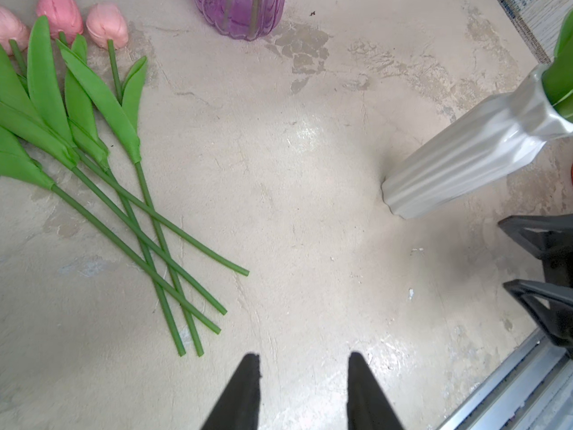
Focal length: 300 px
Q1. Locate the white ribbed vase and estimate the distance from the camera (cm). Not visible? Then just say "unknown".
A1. column 471, row 156, 23 cm

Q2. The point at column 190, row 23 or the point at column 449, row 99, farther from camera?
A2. point at column 449, row 99

